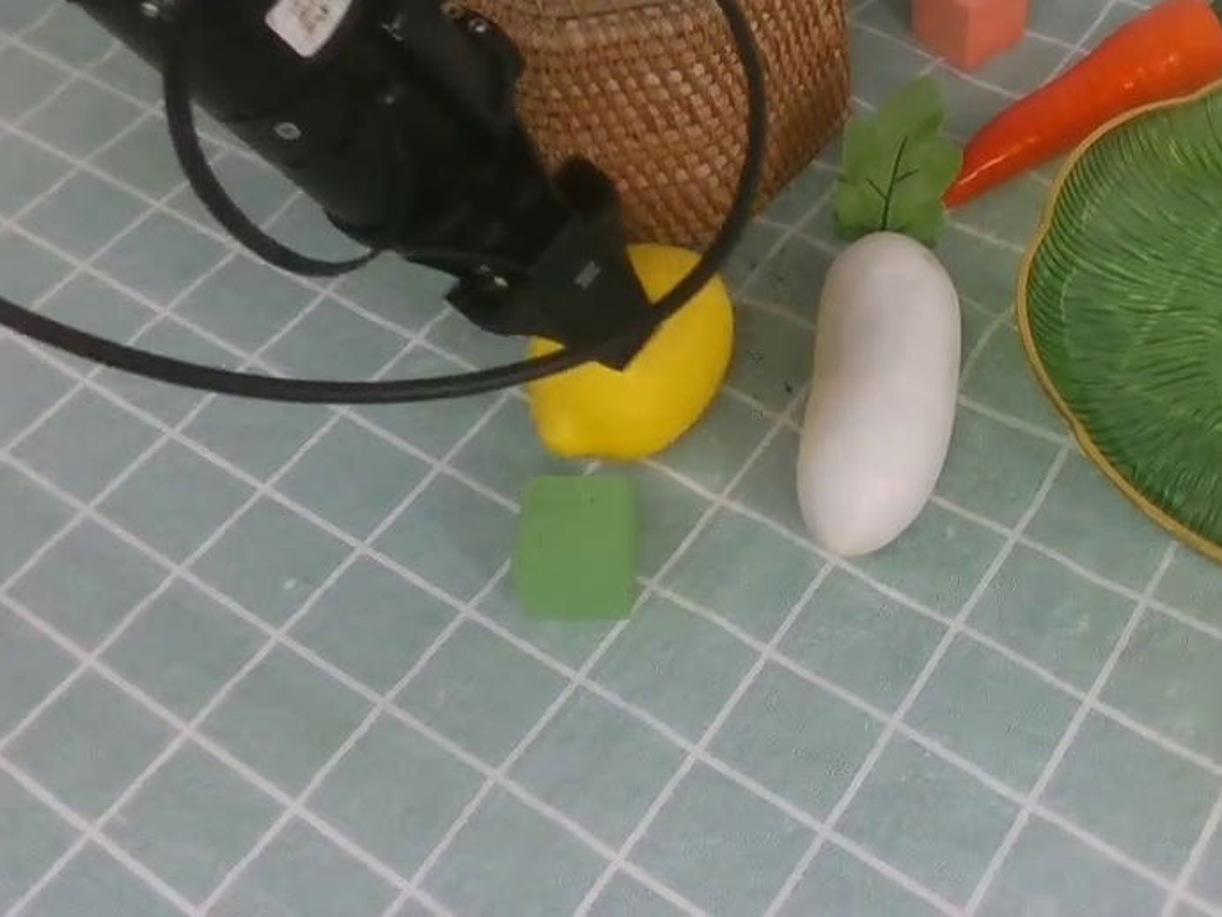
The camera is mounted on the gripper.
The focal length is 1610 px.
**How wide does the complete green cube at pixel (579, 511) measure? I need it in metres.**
0.039 metres

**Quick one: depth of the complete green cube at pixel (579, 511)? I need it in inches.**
20.6 inches

